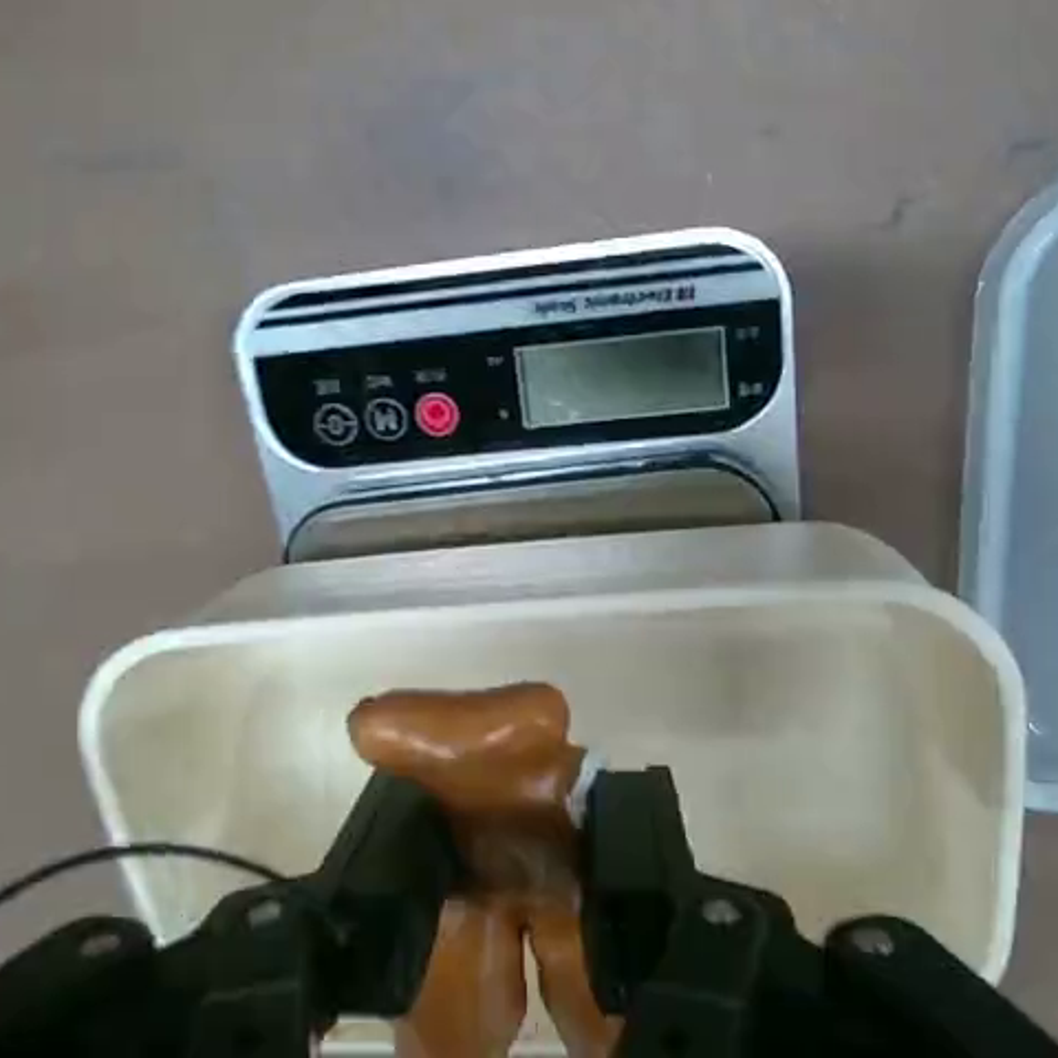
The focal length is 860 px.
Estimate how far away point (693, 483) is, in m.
0.230
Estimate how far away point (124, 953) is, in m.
0.091
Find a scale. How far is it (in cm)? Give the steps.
Position in the image: (527, 386)
Edge pixels: (248, 416), (793, 370)
Span in pixels = √((793 − 248)² + (416 − 370)²) = 547 px
Real span ≈ 14.7 cm
Distance from the camera = focal length × real span ÷ span in pixels = 860 × 14.7 ÷ 547 = 23.1 cm
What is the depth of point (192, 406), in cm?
25.3
